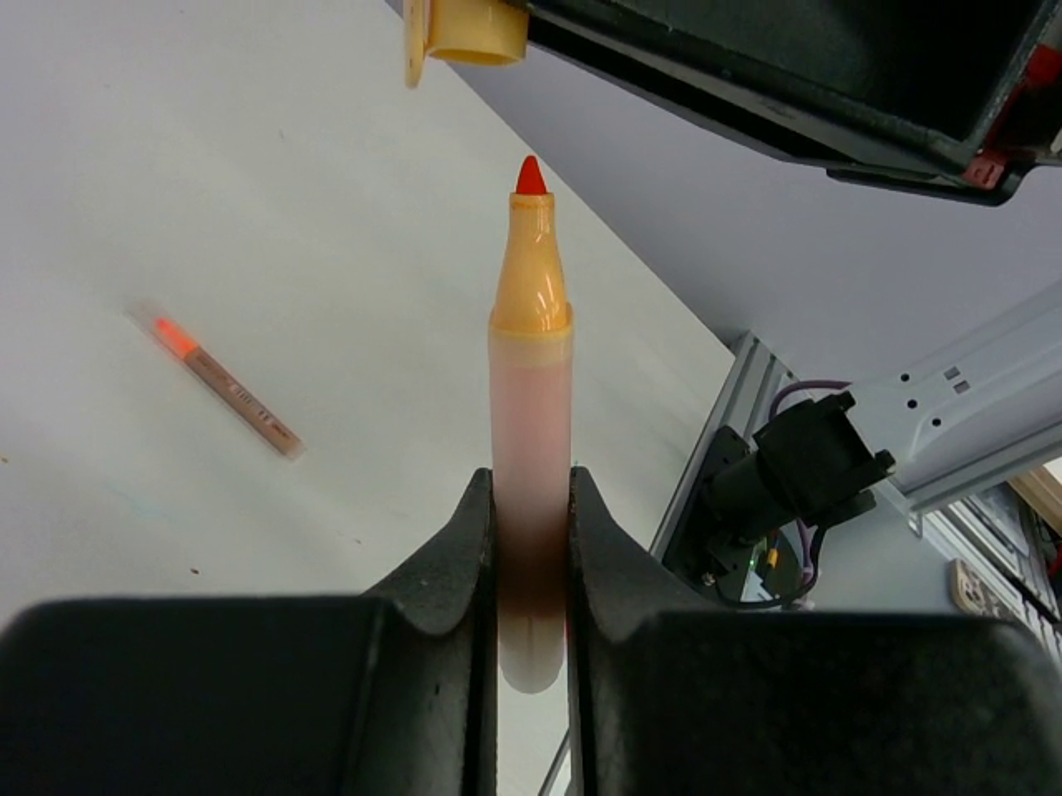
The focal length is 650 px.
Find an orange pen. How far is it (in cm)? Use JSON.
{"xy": [160, 327], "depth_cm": 35.1}
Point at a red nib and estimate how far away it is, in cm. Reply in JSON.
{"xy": [533, 189], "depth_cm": 10.3}
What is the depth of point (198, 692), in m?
0.032
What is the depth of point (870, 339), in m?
0.743
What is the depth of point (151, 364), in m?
0.342
